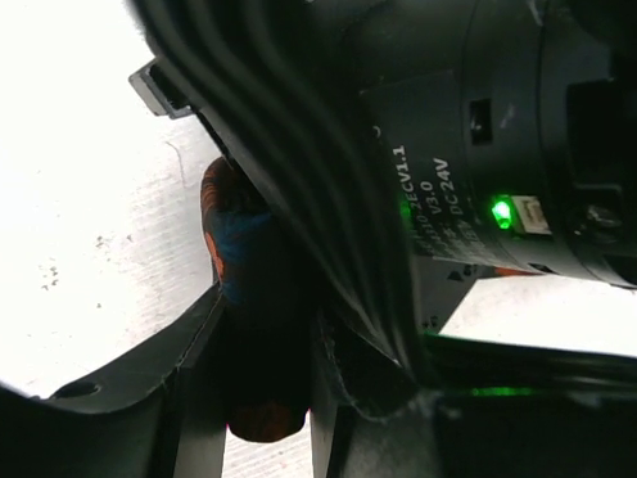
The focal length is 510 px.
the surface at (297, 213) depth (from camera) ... 9.7 cm
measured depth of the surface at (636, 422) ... 3.3 cm
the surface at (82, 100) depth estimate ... 19.1 cm
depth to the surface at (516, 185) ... 7.1 cm
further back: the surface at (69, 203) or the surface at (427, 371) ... The surface at (69, 203)
